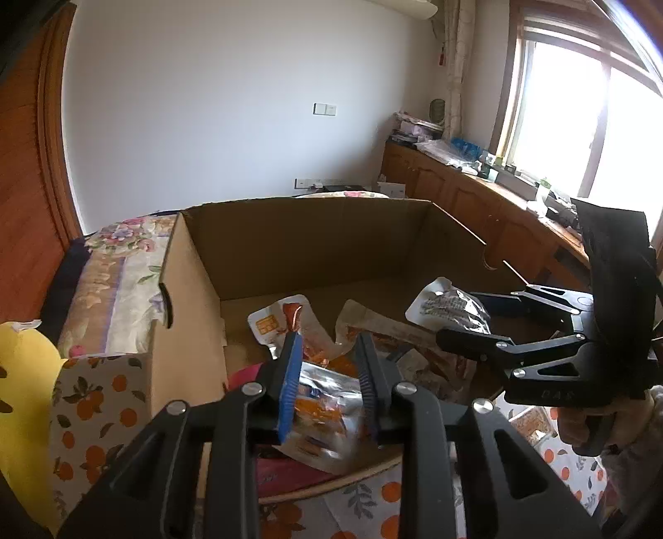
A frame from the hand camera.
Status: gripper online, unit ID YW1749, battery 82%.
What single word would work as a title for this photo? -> Unpacking
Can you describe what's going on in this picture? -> An open cardboard box holding several sealed packets sits on a fabric printed with orange fruit, with black gripper jaws in the foreground. A hand on the right holds another black gripper that is gripping a silvery packet. Behind them are a pale wall, wooden cabinets and a sunlit window.
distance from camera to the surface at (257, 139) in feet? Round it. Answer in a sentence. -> The distance from the camera to the surface at (257, 139) comes out to 5 ft.
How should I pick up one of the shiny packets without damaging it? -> Grip it gently by a sealed edge and lift it slowly so the wrapping doesn't tear.
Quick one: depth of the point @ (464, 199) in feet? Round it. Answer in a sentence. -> Seen from the camera, the point @ (464, 199) lies at a depth of 5 ft.
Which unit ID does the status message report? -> The reported unit ID is YW1749.
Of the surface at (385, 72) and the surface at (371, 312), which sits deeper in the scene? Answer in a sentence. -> Between the surface at (385, 72) and the surface at (371, 312), the object deeper in the scene is the surface at (385, 72).
